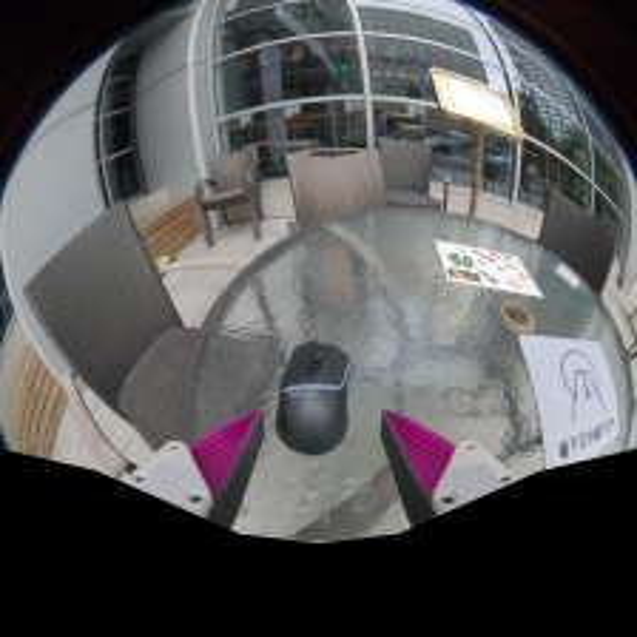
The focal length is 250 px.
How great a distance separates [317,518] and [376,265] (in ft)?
1.219

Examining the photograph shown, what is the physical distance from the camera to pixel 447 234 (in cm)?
49.0

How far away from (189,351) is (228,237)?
2069mm

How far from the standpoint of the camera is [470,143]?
1.792m

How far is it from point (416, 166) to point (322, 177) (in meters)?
1.410

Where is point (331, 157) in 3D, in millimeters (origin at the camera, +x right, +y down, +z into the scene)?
(60, -787, 1043)

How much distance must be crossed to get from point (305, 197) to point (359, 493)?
1187mm

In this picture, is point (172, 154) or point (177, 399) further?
point (172, 154)

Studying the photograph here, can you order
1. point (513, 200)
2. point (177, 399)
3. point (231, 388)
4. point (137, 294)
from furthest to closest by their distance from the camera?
point (513, 200), point (137, 294), point (177, 399), point (231, 388)

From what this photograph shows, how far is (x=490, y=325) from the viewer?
0.924 ft

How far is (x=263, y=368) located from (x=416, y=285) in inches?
9.88

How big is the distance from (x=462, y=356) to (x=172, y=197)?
3.408 metres

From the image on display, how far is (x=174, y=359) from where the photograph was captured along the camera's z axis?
28.98 inches

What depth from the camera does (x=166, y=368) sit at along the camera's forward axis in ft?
2.324

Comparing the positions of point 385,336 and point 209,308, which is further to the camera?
point 209,308

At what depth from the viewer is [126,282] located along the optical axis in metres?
0.651

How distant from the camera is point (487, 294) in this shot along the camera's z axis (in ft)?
1.082

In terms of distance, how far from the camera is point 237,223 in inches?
110.37

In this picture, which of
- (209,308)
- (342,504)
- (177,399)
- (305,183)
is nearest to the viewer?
(342,504)

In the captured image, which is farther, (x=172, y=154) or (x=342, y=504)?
(x=172, y=154)

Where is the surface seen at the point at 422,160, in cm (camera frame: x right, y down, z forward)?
(96.7, -147.1, 183.6)

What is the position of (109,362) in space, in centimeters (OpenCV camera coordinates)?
(-73.3, 15.7, 61.8)

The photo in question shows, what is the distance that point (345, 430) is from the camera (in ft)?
0.670
